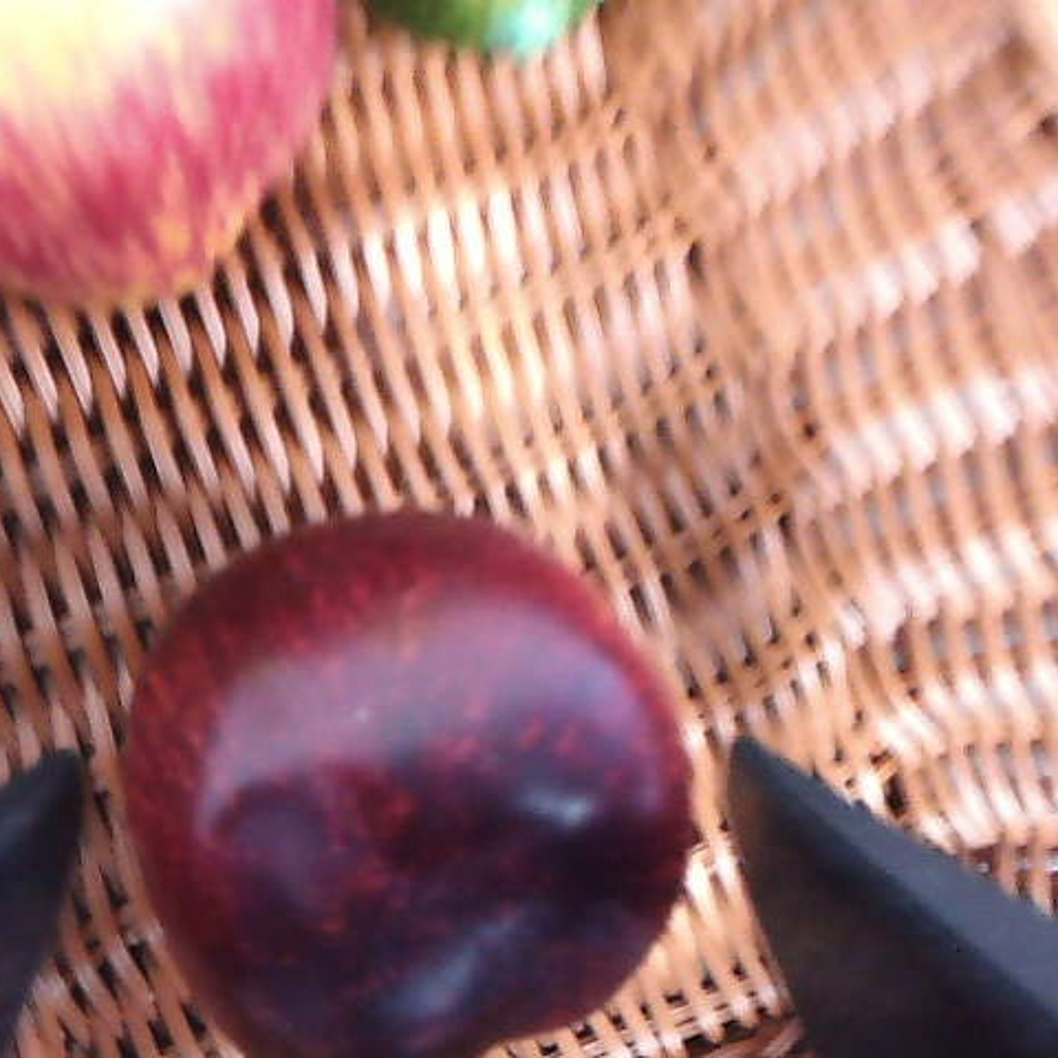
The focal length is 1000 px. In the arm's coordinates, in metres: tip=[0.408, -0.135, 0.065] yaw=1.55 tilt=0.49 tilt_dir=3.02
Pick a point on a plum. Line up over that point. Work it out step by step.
Plum: pixel (411, 783)
Spot straight below the gripper: (417, 771)
Offset right in the image ~ -0.002 m
Offset up in the image ~ 0.003 m
Image right, in the arm's axes = (cos(yaw), sin(yaw)) = (cos(1.55), sin(1.55)) = (0.021, 1.000)
Image up, in the arm's axes = (-sin(yaw), cos(yaw)) = (-1.000, 0.021)
Move = offset right * image right + offset up * image up = -0.002 * (0.021, 1.000) + 0.003 * (-1.000, 0.021) = (-0.003, -0.002) m
Target = tip + move = (0.408, -0.135) + (-0.003, -0.002) = (0.405, -0.137) m
Distance to move = sqrt((-0.003)**2 + (-0.002)**2) = 0.004 m
Lined up already (within 0.02 m)? 0.004 < 0.02, so yes
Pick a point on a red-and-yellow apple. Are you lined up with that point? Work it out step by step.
Red-and-yellow apple: pixel (16, 133)
Spot straight below the gripper: (417, 771)
Offset right in the image ~ -0.039 m
Offset up in the image ~ 0.063 m
Image right, in the arm's axes = (cos(yaw), sin(yaw)) = (cos(1.55), sin(1.55)) = (0.021, 1.000)
Image up, in the arm's axes = (-sin(yaw), cos(yaw)) = (-1.000, 0.021)
Move = offset right * image right + offset up * image up = -0.039 * (0.021, 1.000) + 0.063 * (-1.000, 0.021) = (-0.064, -0.038) m
Target = tip + move = (0.408, -0.135) + (-0.064, -0.038) = (0.344, -0.173) m
Distance to move = sqrt((-0.064)**2 + (-0.038)**2) = 0.074 m
Lined up (within 0.02 m)? 0.074 >= 0.02, so no
